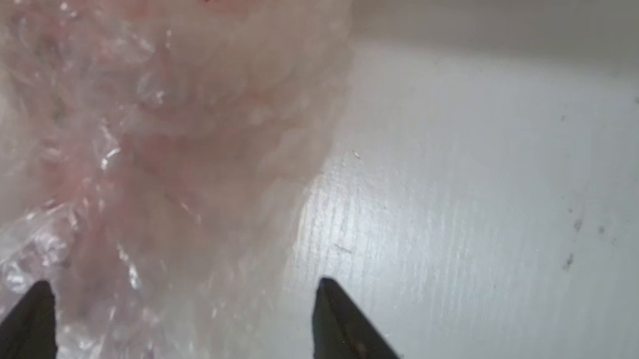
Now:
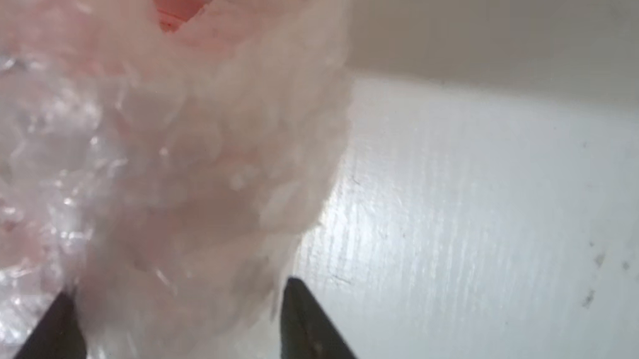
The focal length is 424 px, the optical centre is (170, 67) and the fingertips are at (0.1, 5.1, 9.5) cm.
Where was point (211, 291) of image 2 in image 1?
[228, 223]
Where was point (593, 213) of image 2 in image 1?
[571, 181]
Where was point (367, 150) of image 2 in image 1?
[367, 124]
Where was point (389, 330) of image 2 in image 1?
[388, 296]
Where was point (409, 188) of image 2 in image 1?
[405, 159]
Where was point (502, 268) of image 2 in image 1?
[490, 234]
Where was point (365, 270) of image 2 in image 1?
[364, 239]
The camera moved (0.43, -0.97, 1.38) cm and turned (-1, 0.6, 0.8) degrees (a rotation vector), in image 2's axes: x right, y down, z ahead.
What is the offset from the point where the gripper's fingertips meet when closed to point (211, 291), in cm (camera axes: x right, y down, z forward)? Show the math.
Same point in image 1: (228, 223)
Lens distortion: small
With the camera's turn undone = (228, 223) rotated by (1, -0.6, -0.8) degrees = (225, 214)
Shift in y = 214 - 291 = -77 px
Pixels from centre = 214 - 67 = 147 px
Depth = (focal length × move down - pixels from centre × move ahead) / shift = (424 × (-0.97) - 147 × 1.38) / (-77) = (-411.28 - 202.86) / (-77) = -614.14 / (-77) = 8.0 cm
Right of the camera ≈ 0.8 cm
Down from the camera ≈ 3.9 cm
From the fingertips = (right, down, depth) - fingertips = (0.8, 3.9, 8.0) - (0.1, 5.1, 9.5) = (0.7, -1.2, -1.5) cm
Between the fingers? maybe
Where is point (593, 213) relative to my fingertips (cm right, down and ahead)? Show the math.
Same point in image 1: (571, 181)
Lens distortion: small
With the camera's turn undone = (571, 181) rotated by (1, -0.6, -0.8) degrees = (562, 167)
Shift in y = 167 - 213 = -46 px
Pixels from centre = 167 - 67 = 100 px
Depth = (focal length × move down - pixels from centre × move ahead) / shift = (424 × (-0.97) - 100 × 1.38) / (-46) = (-411.28 - 138) / (-46) = -549.28 / (-46) = 11.9 cm
Right of the camera ≈ 11.9 cm
Down from the camera ≈ 3.8 cm
From the fingertips = (right, down, depth) - fingertips = (11.9, 3.8, 11.9) - (0.1, 5.1, 9.5) = (11.8, -1.3, 2.4) cm
Between the fingers? no
